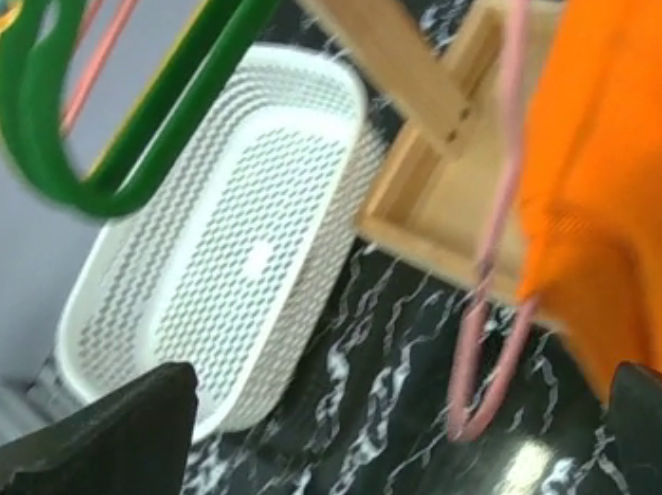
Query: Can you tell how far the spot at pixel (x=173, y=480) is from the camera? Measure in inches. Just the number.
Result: 5.4
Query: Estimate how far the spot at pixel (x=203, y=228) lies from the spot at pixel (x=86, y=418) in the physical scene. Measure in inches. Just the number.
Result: 26.5
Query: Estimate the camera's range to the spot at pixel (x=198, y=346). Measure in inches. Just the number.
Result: 28.7
